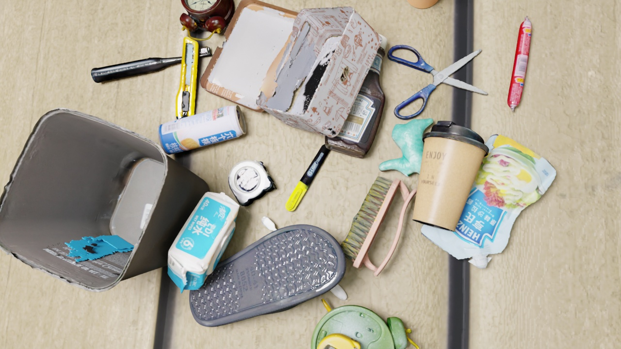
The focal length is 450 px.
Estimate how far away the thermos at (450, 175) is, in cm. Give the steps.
Edges: (463, 126), (423, 223)
Actual size parallel to the image plane: about 14.9 cm
Apparent size = sqrt((463 - 423)^2 + (223 - 126)^2) = 105 px
Depth = focal length * actual size / apparent size = 450 * 14.9 / 105 = 63.9 cm
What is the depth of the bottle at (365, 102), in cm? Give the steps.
Edges: (386, 38), (329, 149)
Actual size parallel to the image plane: about 19.7 cm
Apparent size = sqrt((386 - 329)^2 + (149 - 38)^2) = 125 px
Depth = focal length * actual size / apparent size = 450 * 19.7 / 125 = 70.9 cm
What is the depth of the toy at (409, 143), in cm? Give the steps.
Edges: (422, 118), (406, 176)
Actual size parallel to the image plane: about 9.2 cm
Apparent size = sqrt((422 - 406)^2 + (176 - 118)^2) = 60 px
Depth = focal length * actual size / apparent size = 450 * 9.2 / 60 = 69.0 cm
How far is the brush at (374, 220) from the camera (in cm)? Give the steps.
Edges: (401, 180), (357, 268)
Actual size parallel to the image plane: about 14.5 cm
Apparent size = sqrt((401 - 357)^2 + (268 - 180)^2) = 98 px
Depth = focal length * actual size / apparent size = 450 * 14.5 / 98 = 66.6 cm
